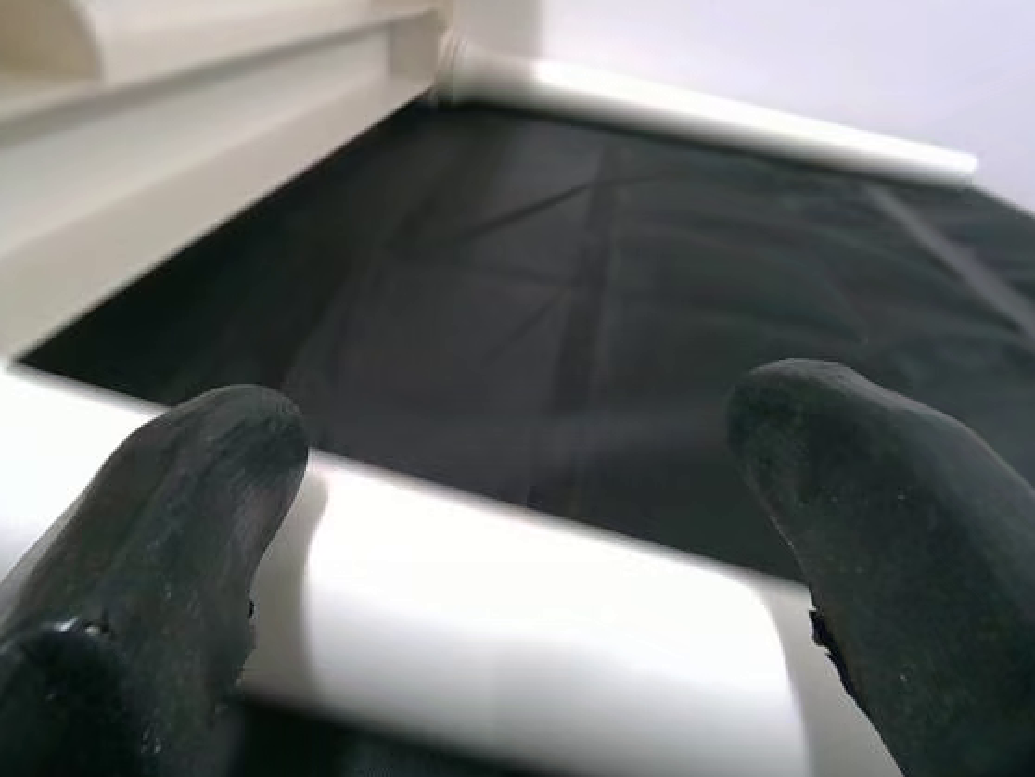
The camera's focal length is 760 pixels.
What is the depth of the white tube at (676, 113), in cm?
50.3
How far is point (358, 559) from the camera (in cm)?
10.4
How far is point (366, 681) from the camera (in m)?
0.102
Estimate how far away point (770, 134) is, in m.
0.504
